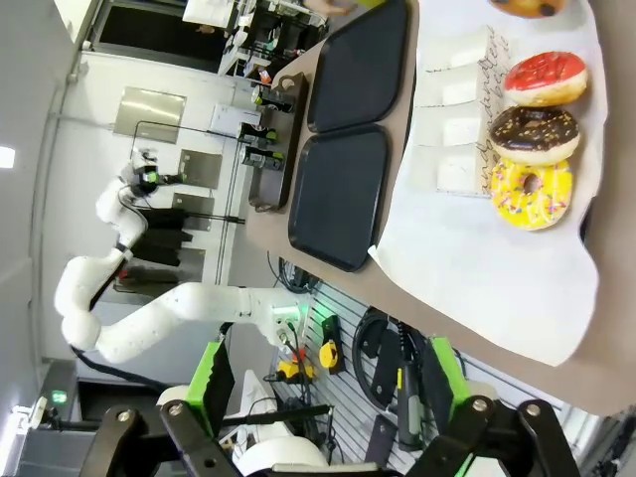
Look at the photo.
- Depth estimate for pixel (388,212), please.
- About 21.1 inches
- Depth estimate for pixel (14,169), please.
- About 76.6 inches
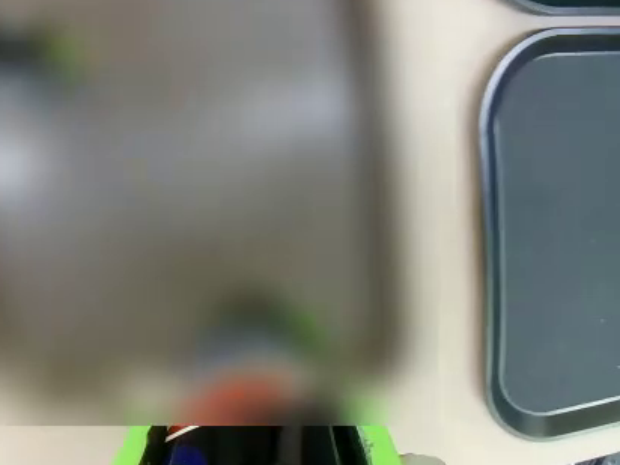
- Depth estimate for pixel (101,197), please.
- About 12.2 inches
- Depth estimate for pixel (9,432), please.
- About 14.4 inches
